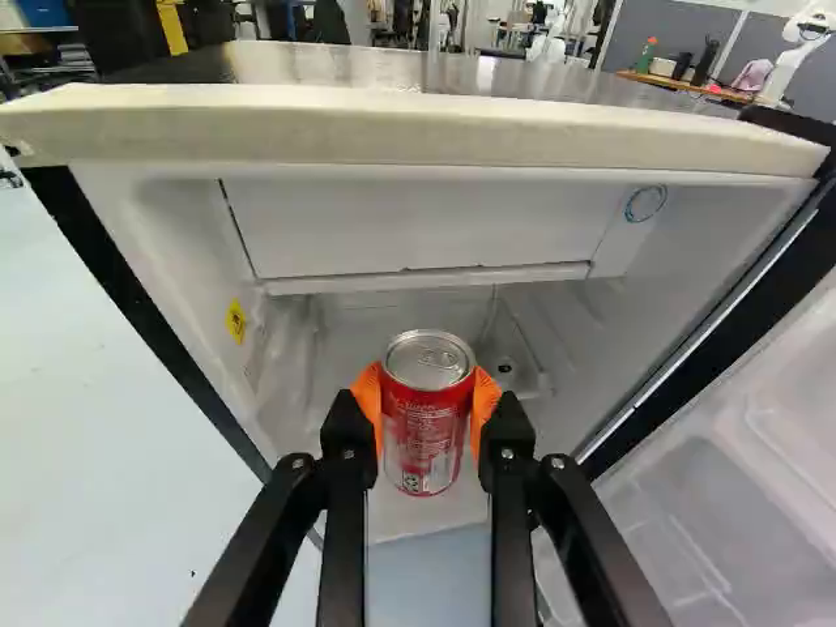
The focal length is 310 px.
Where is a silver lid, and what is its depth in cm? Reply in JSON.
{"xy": [425, 358], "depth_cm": 18.1}
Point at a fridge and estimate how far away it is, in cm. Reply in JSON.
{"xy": [628, 261], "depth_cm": 33.7}
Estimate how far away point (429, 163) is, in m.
0.15
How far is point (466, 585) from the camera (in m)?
0.64
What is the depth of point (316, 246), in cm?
25.5
